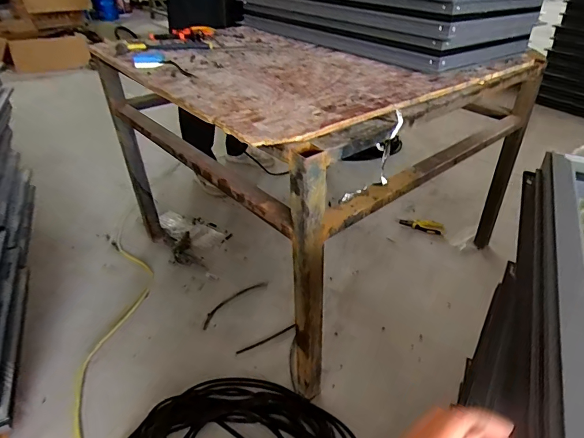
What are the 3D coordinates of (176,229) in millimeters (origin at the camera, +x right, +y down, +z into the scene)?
(-449, 43, 1633)

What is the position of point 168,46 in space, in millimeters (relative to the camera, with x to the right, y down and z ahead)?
(-341, -484, 1167)

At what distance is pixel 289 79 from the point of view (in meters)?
0.938

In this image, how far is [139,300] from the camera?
1352 millimetres

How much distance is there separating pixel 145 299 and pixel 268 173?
2.865 feet

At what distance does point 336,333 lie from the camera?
1.266m

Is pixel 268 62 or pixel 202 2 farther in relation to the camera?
pixel 202 2

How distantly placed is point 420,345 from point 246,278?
638mm

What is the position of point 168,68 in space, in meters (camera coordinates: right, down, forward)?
(-0.294, -0.361, 1.000)

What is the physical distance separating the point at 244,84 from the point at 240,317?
740 mm

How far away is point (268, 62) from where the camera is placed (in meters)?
1.067

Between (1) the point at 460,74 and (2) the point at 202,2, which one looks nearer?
(1) the point at 460,74

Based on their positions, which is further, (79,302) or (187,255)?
(187,255)

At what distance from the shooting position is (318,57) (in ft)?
3.521

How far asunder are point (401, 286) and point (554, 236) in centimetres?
89.3

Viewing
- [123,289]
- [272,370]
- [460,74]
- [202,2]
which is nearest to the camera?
[460,74]

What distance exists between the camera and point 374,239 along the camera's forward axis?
1.644m

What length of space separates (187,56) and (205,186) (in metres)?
0.760

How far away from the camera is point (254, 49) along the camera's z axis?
1.159m

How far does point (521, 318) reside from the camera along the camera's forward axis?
1.595ft

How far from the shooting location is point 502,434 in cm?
28.6

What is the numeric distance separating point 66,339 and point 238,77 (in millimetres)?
897

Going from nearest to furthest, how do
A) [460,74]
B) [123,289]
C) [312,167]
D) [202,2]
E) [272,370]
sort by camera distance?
[312,167]
[460,74]
[272,370]
[123,289]
[202,2]
